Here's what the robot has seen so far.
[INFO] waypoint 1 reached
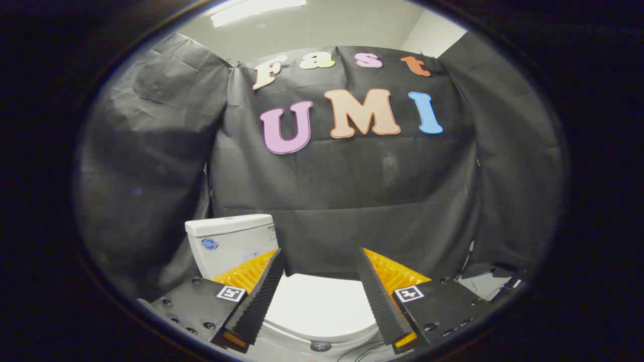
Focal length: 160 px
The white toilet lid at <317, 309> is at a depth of 35.0 centimeters.
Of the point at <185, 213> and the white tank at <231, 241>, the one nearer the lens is the white tank at <231, 241>.
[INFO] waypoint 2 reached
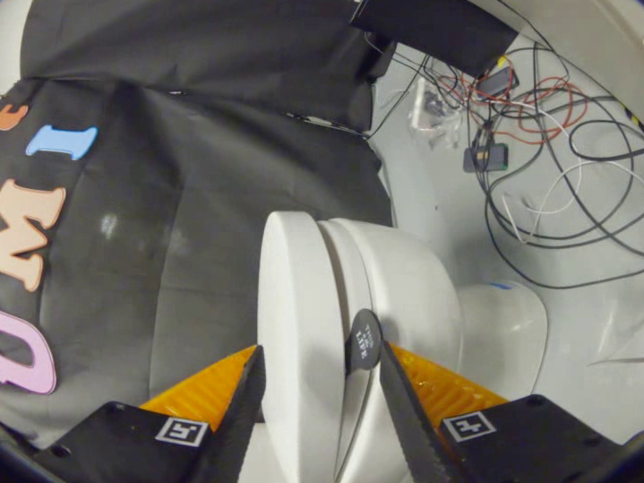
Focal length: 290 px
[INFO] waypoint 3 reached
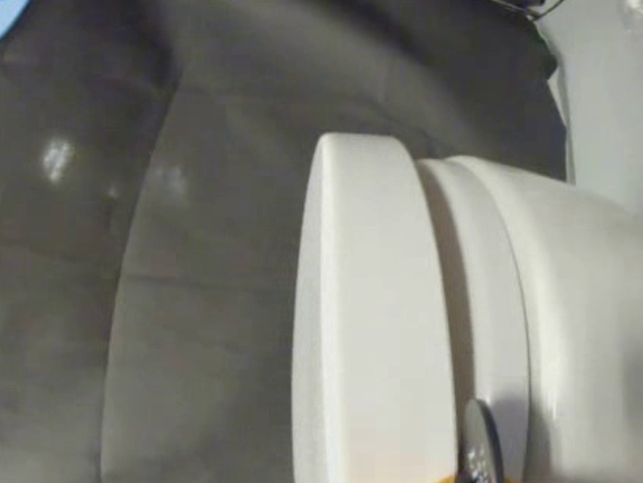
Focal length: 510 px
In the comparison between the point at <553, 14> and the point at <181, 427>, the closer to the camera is the point at <181, 427>.
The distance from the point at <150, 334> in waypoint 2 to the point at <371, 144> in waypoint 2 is 107.0 centimeters.
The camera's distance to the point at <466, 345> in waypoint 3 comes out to 13.9 centimeters.
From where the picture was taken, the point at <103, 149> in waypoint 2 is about 75.0 centimeters away.
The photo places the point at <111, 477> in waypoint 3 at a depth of 62.8 centimeters.
